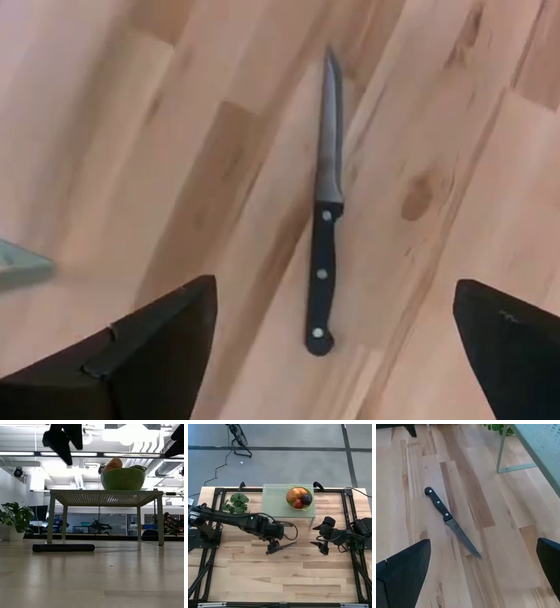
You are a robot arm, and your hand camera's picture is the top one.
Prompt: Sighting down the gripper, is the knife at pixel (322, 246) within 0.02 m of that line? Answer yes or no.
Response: No

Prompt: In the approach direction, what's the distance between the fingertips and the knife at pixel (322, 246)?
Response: Something like 0.160 m.

